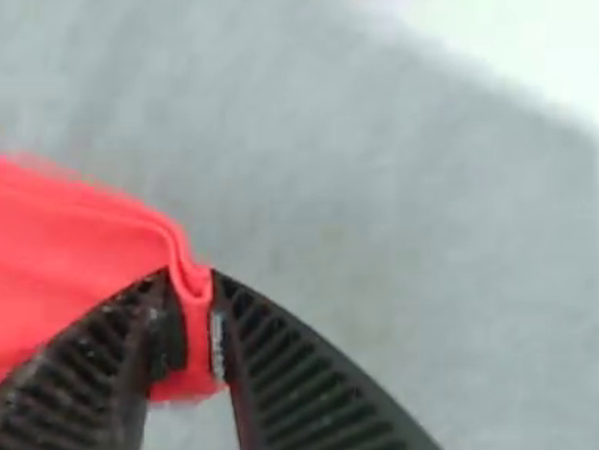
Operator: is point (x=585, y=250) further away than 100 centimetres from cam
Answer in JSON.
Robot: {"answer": false}
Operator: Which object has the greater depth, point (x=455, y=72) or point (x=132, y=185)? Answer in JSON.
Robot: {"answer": "point (x=455, y=72)"}
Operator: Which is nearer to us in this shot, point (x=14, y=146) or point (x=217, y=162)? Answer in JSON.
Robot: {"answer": "point (x=14, y=146)"}
